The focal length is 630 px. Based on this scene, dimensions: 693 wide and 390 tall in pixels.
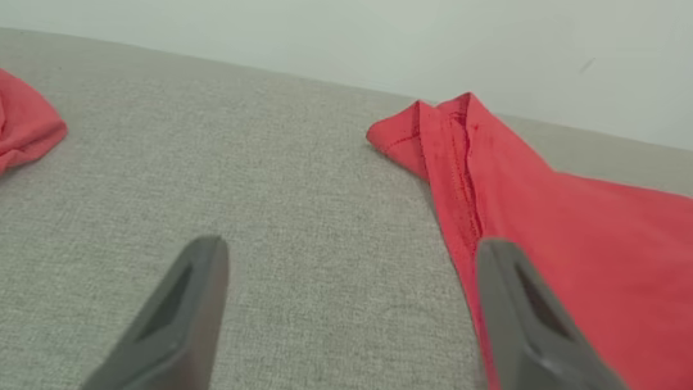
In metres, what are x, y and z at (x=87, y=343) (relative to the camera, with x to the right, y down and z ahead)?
(-0.088, 0.051, 0.207)

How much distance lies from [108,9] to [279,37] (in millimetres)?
169

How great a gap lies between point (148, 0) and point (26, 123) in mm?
349

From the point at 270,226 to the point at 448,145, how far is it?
110 millimetres

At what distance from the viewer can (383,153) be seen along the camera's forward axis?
348 mm

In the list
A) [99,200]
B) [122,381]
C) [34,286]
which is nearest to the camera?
[122,381]

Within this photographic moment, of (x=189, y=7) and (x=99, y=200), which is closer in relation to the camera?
(x=99, y=200)

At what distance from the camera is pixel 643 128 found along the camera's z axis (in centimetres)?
66.8

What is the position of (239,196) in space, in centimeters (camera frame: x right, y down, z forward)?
(-4.9, 0.1, 28.9)

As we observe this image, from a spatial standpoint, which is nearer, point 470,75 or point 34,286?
point 34,286

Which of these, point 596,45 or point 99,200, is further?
point 596,45

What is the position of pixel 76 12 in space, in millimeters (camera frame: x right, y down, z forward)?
(-265, -180, 617)

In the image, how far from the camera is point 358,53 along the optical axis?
24.98 inches

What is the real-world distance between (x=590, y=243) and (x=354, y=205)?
4.55 inches

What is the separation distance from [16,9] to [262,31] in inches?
9.66

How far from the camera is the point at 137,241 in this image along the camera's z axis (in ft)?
0.827

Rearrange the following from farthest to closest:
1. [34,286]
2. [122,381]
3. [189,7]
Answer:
[189,7] > [34,286] > [122,381]

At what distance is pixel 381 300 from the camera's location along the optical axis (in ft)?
0.804

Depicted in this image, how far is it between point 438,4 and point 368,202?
0.369m

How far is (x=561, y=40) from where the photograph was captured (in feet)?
2.059

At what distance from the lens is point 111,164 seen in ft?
0.972

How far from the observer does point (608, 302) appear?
0.271 m

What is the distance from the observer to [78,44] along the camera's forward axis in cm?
44.4
